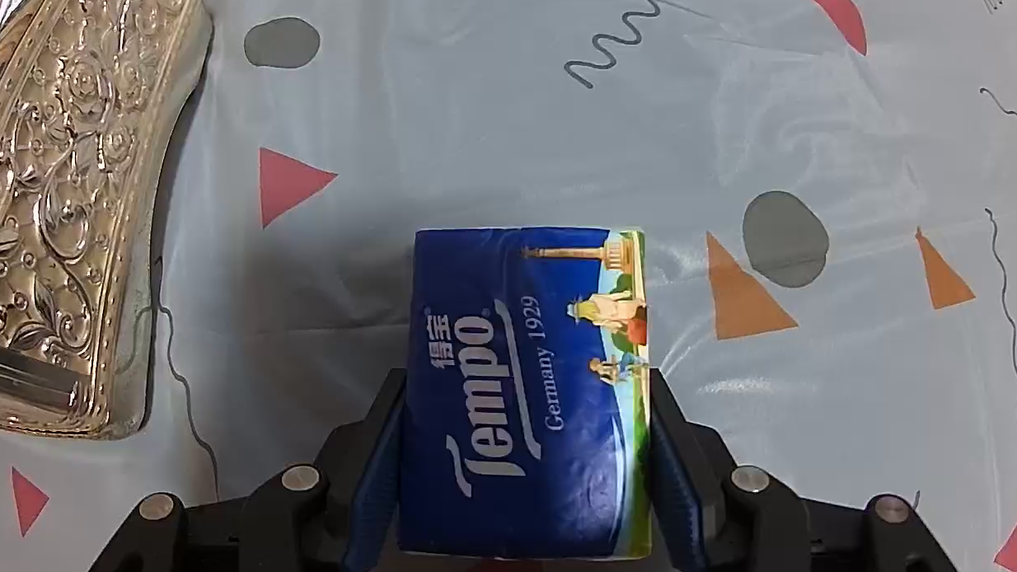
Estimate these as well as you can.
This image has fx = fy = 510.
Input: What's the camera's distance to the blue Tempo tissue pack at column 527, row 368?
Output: About 0.101 m.
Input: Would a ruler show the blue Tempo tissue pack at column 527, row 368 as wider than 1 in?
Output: Yes.
